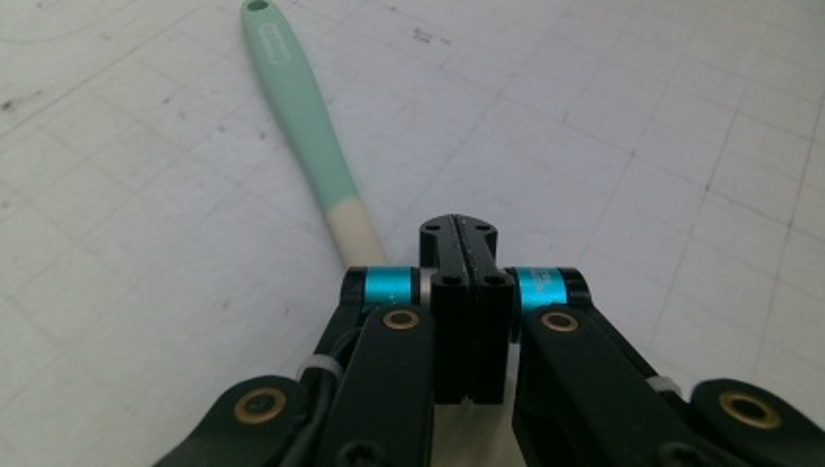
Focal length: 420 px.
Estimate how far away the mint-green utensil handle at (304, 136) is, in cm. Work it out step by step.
Real span ~ 1.5 cm
Opposite edges: (289, 143), (332, 125)
Apparent span = sqrt((332 - 289)**2 + (143 - 125)**2) = 47 px
Distance from the camera = focal length * real span / apparent span = 420 * 1.5 / 47 = 13.4 cm
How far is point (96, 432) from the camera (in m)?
0.09
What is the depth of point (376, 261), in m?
0.10
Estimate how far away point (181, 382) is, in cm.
9.6
